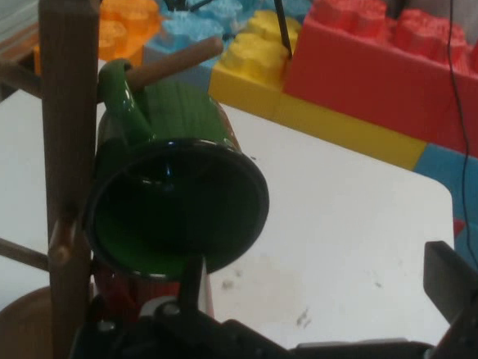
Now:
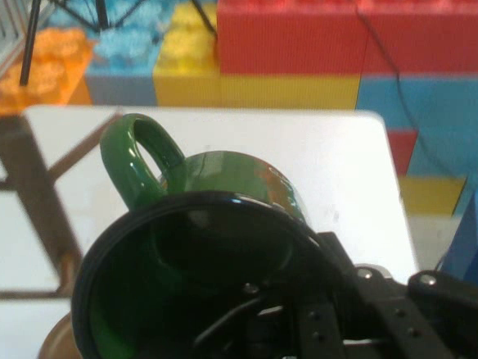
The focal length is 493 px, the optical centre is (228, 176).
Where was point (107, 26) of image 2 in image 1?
[183, 7]
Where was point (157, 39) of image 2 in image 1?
[228, 36]
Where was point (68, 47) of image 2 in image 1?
[137, 13]
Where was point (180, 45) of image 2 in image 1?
[251, 47]
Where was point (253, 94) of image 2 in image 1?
[308, 123]
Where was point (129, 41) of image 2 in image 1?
[200, 27]
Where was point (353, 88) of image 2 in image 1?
[416, 154]
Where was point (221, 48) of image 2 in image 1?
[293, 64]
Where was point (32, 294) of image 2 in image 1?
[12, 245]
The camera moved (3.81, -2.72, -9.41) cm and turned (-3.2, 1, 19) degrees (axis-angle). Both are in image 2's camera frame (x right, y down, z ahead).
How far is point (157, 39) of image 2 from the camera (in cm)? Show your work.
In image 1: (228, 36)
Lens distortion: small
Without the rotation = (228, 36) rotated by (3.2, -1, -19) degrees = (168, 15)
Parallax in y = 15 - 39 = -24 px
Pixels from centre = 15 - 176 = -161 px
Depth = (focal length * move down - pixels from centre * move ahead) / parallax = (493 * (-2.72) - (-161) * (-9.41)) / (-24) = (-1340.96 - 1515.01) / (-24) = -2855.97 / (-24) = 119.0 cm
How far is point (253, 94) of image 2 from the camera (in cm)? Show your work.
In image 1: (308, 123)
Lens distortion: small
Without the rotation = (308, 123) rotated by (3.2, -1, -19) degrees = (274, 74)
Parallax in x = 274 - 253 = 21 px
Pixels from centre = 274 - 228 = 46 px
Depth = (focal length * move right - pixels from centre * move ahead) / parallax = (493 * 3.81 - 46 * (-9.41)) / 21 = (1878.33 - (-432.86)) / 21 = 2311.19 / 21 = 110.1 cm
